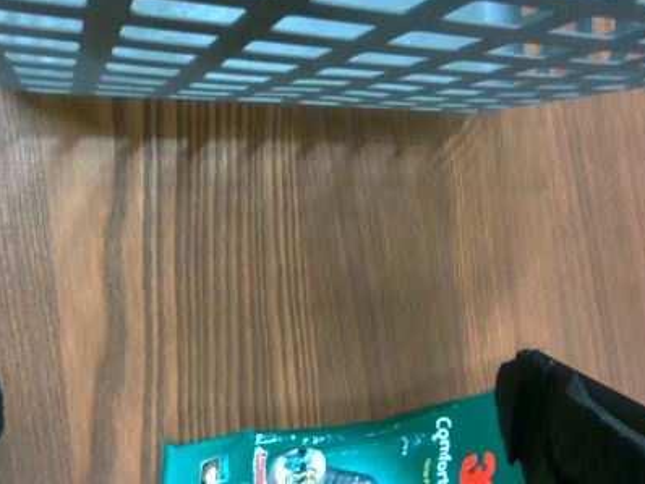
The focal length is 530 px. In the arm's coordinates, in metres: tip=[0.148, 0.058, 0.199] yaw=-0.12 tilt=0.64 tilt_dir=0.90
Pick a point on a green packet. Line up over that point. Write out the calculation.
Green packet: pixel (433, 445)
Spot straight below the gripper: (114, 280)
Error right in the image ≈ 0.205 m
Error up in the image ≈ -0.110 m
Image right, in the arm's axes = (cos(yaw), sin(yaw)) = (cos(-0.12), sin(-0.12)) = (0.993, -0.120)
Image up, in the arm's axes = (-sin(yaw), cos(yaw)) = (0.120, 0.993)
Move = error right * image right + error up * image up = 0.205 * (0.993, -0.120) + (-0.110) * (0.120, 0.993) = (0.190, -0.134) m
Goal = tip + move = (0.148, 0.058) + (0.190, -0.134) = (0.338, -0.076) m
Length of the move = sqrt(0.190^2 + (-0.134)^2) = 0.232 m
Lined up before moving (within 0.02 m)? 0.232 >= 0.02, so no
